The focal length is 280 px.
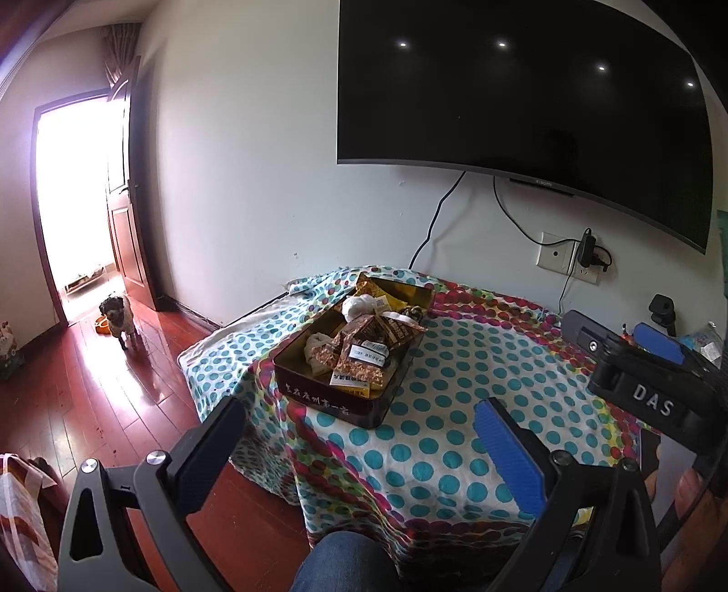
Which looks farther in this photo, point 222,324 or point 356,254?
point 222,324

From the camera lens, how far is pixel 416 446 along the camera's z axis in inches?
12.13

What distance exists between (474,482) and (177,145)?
1792 mm

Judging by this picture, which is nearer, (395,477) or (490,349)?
(395,477)

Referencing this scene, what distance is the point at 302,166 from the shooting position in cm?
78.6

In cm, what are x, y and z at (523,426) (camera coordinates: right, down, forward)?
(23.0, 15.7, 32.1)

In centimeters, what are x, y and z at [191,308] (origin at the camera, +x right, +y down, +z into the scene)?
(-113.2, -3.5, 163.8)

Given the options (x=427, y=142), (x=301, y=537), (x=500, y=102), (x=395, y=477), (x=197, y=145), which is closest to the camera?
(x=395, y=477)

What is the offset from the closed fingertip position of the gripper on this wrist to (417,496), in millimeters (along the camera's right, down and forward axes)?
(68, 181, 146)

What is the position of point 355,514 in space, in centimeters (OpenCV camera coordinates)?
(-0.7, 34.5, 39.1)

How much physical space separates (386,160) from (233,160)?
0.726 metres

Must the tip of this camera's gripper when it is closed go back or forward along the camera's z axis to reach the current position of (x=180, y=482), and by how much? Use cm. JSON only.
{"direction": "back", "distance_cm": 7.3}

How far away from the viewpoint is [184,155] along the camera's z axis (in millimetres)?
1076

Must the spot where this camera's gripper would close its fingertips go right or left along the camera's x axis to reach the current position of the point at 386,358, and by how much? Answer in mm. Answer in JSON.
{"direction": "right", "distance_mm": 33}

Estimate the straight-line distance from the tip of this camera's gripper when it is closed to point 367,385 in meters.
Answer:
0.225

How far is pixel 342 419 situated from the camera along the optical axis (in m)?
0.339

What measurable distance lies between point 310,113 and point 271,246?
50.9 centimetres

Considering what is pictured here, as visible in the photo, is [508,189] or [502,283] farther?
[502,283]

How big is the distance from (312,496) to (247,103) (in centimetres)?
121.1

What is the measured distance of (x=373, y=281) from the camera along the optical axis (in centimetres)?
61.9

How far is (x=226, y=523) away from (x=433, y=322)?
2.832 feet

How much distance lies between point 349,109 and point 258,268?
0.737 m

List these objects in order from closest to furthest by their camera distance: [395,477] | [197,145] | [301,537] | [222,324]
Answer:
[395,477] < [301,537] < [197,145] < [222,324]

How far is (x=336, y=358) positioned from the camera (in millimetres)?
366

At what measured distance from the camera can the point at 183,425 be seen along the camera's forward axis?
94.8 centimetres

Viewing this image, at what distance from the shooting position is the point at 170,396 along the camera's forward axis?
1.080m

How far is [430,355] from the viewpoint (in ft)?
1.540
